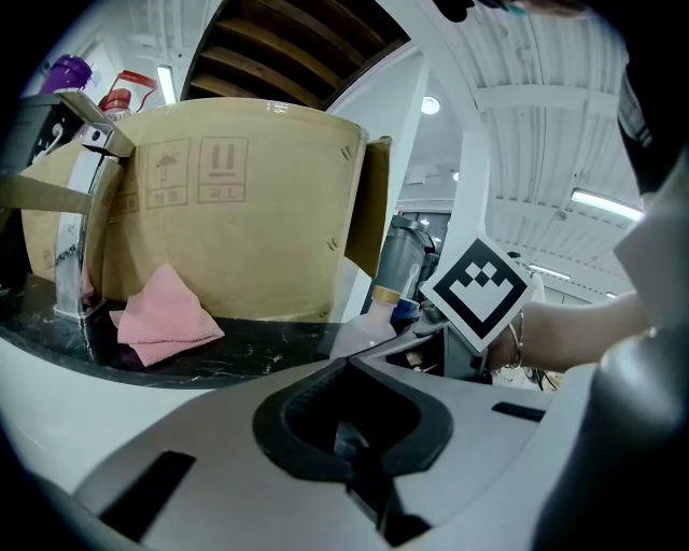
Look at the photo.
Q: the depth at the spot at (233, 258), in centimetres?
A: about 16.8 centimetres
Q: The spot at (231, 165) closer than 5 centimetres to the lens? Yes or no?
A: no
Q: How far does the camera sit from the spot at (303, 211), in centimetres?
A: about 18.8 centimetres
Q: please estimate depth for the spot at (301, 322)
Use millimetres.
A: about 264 millimetres
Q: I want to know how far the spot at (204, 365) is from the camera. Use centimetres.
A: about 10.3 centimetres
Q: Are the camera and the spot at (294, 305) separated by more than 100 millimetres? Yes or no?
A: yes
